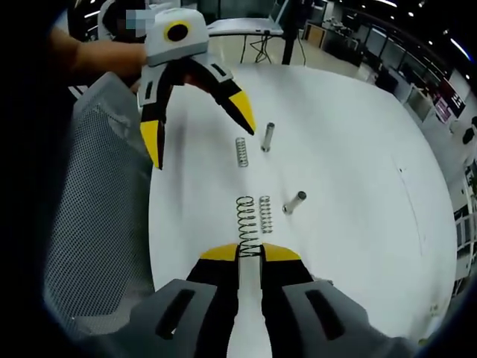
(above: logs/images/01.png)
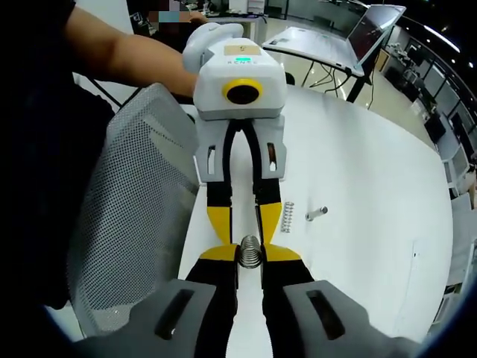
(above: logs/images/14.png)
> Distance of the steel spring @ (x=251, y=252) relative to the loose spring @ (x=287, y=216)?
roughly 16.2 centimeters
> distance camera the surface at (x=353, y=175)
roughly 29.2 centimeters
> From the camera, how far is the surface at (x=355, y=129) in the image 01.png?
roughly 32.5 centimeters
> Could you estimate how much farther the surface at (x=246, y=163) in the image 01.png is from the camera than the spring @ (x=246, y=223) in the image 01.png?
roughly 4.5 centimeters
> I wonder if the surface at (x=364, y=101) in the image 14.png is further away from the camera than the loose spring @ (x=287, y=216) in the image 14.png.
yes
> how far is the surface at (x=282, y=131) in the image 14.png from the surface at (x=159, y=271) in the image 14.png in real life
roughly 28.2 centimeters
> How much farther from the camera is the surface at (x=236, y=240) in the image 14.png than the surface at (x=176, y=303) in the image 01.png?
19.7 centimeters
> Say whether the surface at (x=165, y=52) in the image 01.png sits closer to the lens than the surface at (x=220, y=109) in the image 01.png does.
yes
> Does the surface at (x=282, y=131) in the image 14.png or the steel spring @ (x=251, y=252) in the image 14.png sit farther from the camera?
the surface at (x=282, y=131) in the image 14.png
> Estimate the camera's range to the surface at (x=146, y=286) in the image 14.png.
roughly 17.4 centimeters
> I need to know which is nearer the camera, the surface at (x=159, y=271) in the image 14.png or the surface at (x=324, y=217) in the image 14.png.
the surface at (x=159, y=271) in the image 14.png
